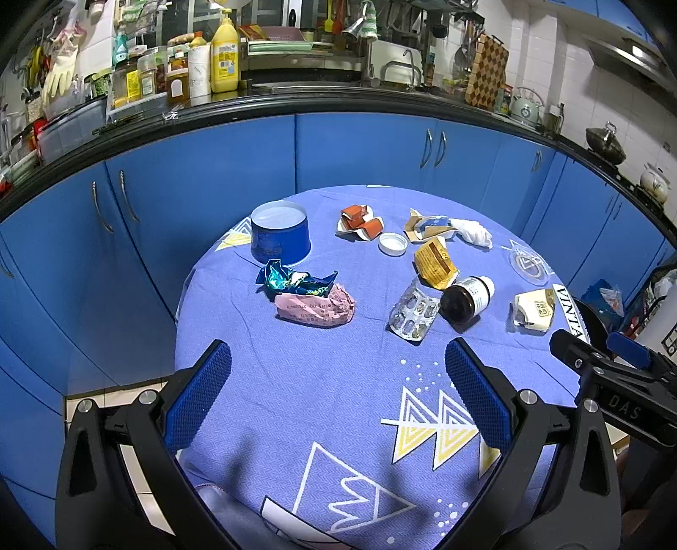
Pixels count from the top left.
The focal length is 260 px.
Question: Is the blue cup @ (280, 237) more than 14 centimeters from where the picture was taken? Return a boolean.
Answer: True

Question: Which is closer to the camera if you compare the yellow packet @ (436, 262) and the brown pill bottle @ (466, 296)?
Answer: brown pill bottle

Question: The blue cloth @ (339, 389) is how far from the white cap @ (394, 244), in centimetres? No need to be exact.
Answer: 22

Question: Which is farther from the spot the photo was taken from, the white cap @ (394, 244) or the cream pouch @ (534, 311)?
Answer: white cap

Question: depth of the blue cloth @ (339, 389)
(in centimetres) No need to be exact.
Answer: 21

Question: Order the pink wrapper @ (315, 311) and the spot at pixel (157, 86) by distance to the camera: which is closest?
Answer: pink wrapper @ (315, 311)

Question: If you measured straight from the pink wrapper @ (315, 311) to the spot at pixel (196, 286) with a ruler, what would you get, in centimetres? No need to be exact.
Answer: 15

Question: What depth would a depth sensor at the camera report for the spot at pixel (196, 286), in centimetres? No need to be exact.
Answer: 28

